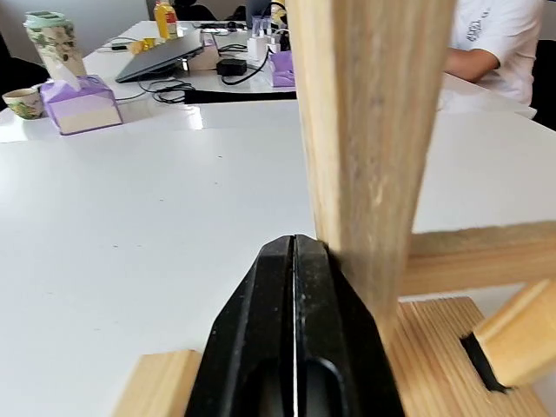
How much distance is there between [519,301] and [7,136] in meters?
0.69

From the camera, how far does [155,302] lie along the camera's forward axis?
0.732 feet

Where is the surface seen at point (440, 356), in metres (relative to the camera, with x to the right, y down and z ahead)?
(0.102, 0.086, 0.175)

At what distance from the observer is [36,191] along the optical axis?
0.33 m

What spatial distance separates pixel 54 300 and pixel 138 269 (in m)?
0.07

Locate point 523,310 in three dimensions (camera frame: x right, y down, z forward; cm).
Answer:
(12.7, 4.5, 14.1)

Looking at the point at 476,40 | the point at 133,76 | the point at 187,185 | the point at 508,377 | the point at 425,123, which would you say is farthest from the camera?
the point at 476,40

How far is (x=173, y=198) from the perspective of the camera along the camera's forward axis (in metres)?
0.33

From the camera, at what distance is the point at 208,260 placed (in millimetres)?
258

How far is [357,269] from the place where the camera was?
0.289ft

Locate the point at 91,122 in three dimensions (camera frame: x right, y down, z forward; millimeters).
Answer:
(-336, -179, 455)

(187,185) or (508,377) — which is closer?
(508,377)

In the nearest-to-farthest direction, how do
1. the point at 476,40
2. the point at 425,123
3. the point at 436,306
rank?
the point at 425,123 < the point at 436,306 < the point at 476,40

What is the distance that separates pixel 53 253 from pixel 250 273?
0.28m

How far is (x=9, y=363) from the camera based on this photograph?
182mm

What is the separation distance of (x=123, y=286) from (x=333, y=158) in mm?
237

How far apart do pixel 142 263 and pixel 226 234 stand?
0.08m

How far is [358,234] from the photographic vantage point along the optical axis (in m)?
0.08

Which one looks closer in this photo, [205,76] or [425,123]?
[425,123]

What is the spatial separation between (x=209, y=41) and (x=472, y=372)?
97.9 cm

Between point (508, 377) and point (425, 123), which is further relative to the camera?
point (508, 377)

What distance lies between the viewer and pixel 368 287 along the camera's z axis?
0.09m

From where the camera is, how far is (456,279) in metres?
0.11
